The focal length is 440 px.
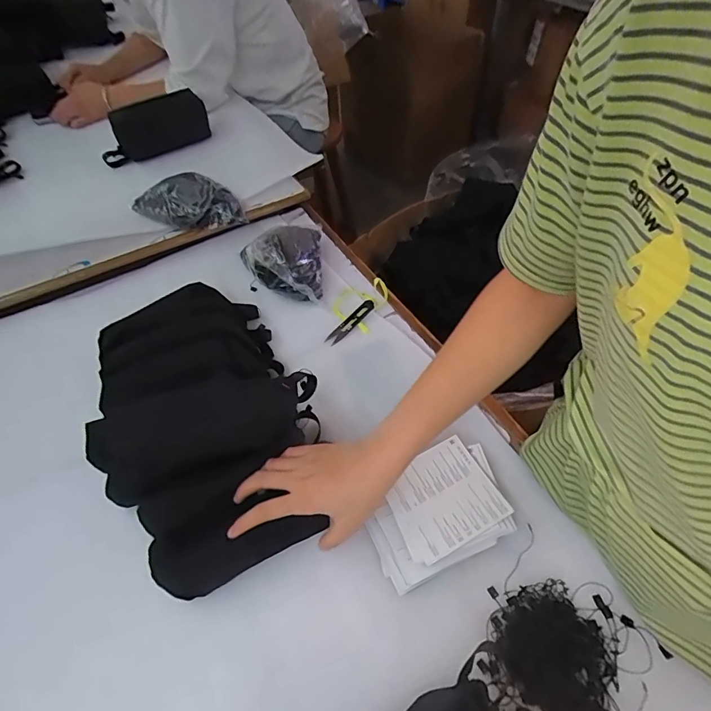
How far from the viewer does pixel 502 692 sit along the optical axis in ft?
1.266

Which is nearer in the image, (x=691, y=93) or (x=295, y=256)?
(x=691, y=93)

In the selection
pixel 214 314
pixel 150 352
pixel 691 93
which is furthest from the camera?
pixel 214 314

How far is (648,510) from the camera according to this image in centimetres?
31.1

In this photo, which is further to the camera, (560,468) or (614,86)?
(560,468)

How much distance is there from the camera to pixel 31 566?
1.779 feet

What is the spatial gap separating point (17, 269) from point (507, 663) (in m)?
0.829

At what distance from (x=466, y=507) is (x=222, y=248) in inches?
24.23

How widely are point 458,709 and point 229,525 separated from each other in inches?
9.61

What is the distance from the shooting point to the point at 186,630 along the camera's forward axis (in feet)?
1.468

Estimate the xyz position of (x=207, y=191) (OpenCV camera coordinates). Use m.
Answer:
(-0.252, -0.280, 0.753)

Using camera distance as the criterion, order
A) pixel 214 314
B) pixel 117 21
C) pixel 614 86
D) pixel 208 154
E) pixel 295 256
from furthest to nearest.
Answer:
pixel 117 21, pixel 208 154, pixel 295 256, pixel 214 314, pixel 614 86

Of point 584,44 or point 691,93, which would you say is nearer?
point 691,93

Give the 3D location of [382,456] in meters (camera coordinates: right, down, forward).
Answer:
(0.025, 0.092, 0.404)

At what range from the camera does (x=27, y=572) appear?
21.23 inches

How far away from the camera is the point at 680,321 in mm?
221

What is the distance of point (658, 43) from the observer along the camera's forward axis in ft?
0.630

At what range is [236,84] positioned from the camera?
3.381 ft

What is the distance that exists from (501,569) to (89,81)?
1.295 meters

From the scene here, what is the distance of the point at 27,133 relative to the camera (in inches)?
39.41

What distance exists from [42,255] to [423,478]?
66.3 cm

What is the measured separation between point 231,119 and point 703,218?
1.061m

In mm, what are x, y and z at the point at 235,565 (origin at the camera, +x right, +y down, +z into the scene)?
(-119, 208, 439)
